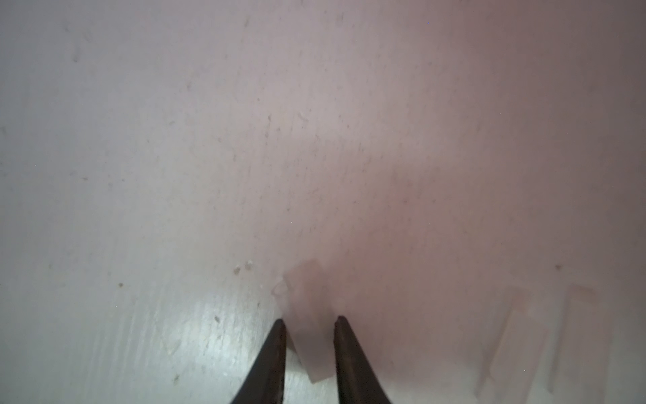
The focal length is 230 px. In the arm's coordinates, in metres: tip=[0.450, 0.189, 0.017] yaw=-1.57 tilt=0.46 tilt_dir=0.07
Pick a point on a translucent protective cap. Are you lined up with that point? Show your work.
Translucent protective cap: pixel (308, 297)
Spot straight below the gripper: (313, 325)
Gap right in the image ≈ -0.002 m
Gap up in the image ≈ 0.012 m
Image right, in the arm's axes = (cos(yaw), sin(yaw)) = (cos(-1.57), sin(-1.57)) = (0.001, -1.000)
Image up, in the arm's axes = (-sin(yaw), cos(yaw)) = (1.000, 0.001)
Move = gap right × image right + gap up × image up = -0.002 × (0.001, -1.000) + 0.012 × (1.000, 0.001) = (0.012, 0.002) m
Goal = tip + move = (0.450, 0.189) + (0.012, 0.002) = (0.462, 0.191) m
Length of the move = √(0.012² + 0.002²) = 0.012 m
Lined up (within 0.02 m)? 0.012 < 0.02, so yes
